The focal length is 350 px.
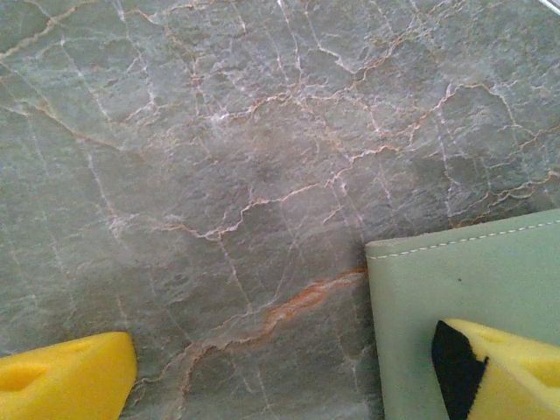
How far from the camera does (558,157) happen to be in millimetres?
110

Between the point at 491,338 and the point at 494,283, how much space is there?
22 mm

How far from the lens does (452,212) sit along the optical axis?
0.347 ft

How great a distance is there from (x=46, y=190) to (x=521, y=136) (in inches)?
5.52

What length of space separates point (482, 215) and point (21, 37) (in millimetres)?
139

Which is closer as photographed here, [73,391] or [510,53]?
[73,391]

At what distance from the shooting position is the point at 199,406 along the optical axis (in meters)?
0.10

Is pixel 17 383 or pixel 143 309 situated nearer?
pixel 17 383

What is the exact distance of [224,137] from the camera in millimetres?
95

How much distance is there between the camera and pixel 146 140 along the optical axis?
0.09 meters

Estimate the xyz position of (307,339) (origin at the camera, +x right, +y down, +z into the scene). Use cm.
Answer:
(0.9, 3.8, 10.1)

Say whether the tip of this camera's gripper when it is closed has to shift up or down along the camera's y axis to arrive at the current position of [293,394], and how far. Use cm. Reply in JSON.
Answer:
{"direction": "down", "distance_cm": 2.0}

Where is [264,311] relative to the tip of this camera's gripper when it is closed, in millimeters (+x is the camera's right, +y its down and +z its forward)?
(-4, -6, 5)

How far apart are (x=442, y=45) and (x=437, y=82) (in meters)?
0.01

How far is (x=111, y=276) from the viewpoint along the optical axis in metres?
0.09

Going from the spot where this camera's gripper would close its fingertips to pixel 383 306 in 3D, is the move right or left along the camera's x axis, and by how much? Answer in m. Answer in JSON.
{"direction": "right", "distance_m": 0.028}

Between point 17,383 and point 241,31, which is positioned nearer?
point 17,383

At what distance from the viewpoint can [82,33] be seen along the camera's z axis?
3.48 inches

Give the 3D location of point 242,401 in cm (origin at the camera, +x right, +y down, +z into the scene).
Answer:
(-1.0, 5.5, 9.9)

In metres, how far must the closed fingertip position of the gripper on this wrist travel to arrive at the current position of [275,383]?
0.02

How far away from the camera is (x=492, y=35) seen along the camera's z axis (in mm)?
105

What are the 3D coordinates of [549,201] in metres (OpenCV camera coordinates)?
(0.089, -0.003, 0.110)

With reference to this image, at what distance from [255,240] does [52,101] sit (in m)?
0.06

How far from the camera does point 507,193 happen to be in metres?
0.11

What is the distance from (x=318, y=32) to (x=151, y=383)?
0.11 metres
